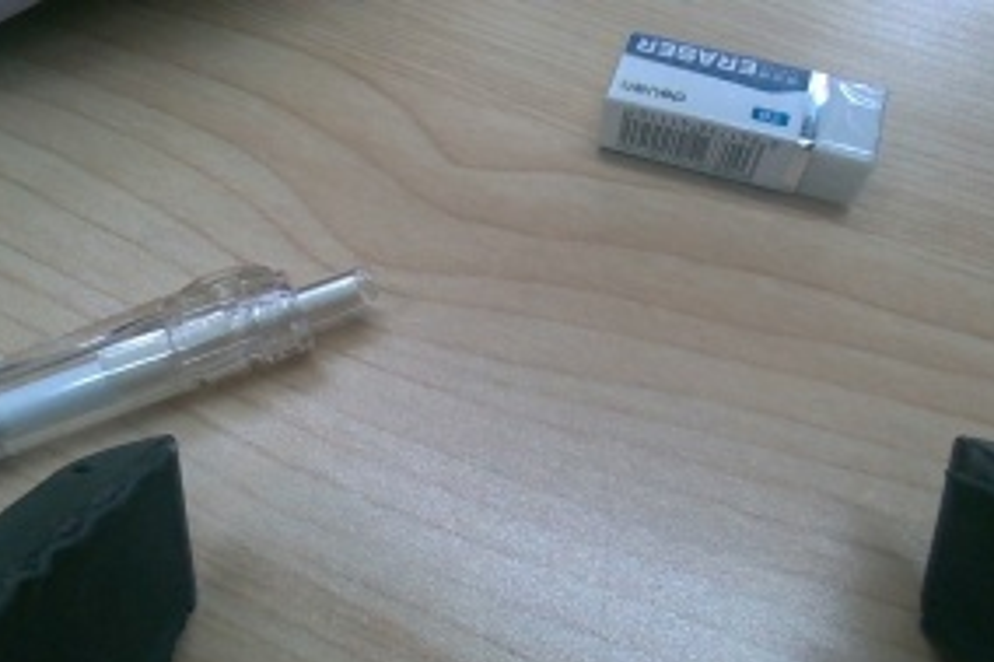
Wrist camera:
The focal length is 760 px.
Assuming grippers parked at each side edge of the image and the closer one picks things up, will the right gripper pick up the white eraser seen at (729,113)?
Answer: yes
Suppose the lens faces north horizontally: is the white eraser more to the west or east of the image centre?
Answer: east
